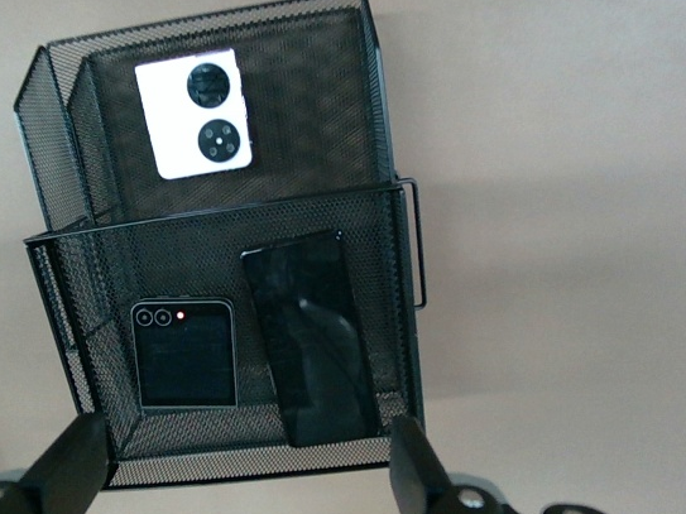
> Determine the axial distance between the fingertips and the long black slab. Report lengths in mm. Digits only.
175
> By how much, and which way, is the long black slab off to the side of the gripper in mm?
29 right
